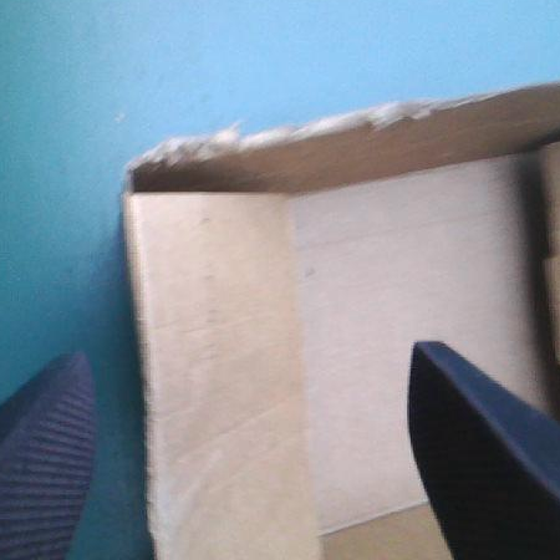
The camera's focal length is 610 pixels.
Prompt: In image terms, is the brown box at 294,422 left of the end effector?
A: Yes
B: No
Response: B: No

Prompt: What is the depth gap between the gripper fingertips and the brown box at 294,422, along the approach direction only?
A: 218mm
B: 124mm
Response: B: 124mm

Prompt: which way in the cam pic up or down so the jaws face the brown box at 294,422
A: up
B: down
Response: B: down

